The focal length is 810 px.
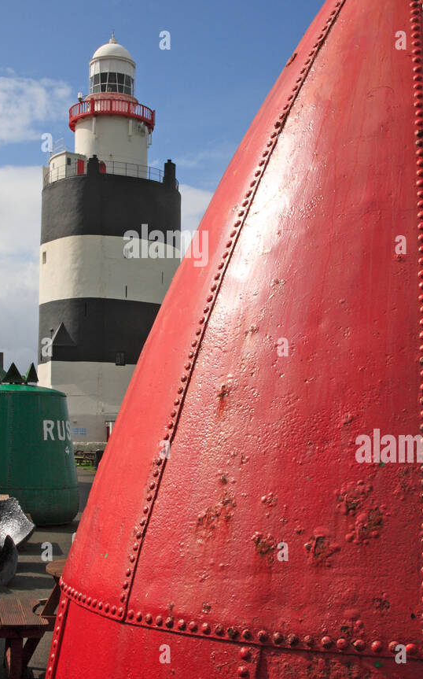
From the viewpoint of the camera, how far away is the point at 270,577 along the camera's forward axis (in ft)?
8.69

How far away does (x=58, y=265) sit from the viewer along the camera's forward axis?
2814cm

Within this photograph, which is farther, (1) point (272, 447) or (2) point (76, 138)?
(2) point (76, 138)

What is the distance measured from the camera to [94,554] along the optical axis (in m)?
3.22

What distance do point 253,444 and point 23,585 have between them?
695 cm

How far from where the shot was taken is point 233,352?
2989mm

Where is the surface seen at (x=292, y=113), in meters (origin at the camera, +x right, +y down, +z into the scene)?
(0.34, -0.94, 3.32)

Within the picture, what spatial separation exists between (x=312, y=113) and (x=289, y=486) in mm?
1495

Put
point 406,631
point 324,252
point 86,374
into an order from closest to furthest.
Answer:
point 406,631, point 324,252, point 86,374

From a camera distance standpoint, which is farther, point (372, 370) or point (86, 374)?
point (86, 374)

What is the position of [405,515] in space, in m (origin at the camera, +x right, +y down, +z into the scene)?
(0.60, 0.54, 2.57)

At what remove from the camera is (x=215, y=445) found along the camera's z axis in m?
2.90

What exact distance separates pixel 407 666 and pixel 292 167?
5.90 ft

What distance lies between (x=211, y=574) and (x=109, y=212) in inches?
1034

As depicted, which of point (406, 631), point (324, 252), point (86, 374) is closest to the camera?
point (406, 631)

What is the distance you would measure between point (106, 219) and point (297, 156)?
1004 inches

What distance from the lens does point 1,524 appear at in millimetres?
10535

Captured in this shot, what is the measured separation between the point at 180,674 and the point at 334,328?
1.25 m

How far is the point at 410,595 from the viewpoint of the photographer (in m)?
2.51

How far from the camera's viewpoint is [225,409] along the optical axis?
9.60 ft

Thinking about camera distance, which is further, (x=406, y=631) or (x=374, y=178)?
(x=374, y=178)

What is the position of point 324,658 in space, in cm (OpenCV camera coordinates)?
(34, 96, 253)

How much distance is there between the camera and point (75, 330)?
27.3 meters
